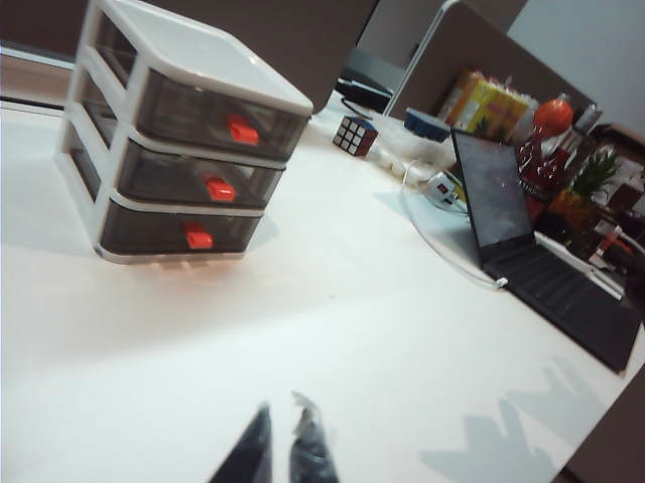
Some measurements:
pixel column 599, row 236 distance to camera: 1.03 m.
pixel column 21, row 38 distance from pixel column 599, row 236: 1.11 m.
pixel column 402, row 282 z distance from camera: 0.54 m.
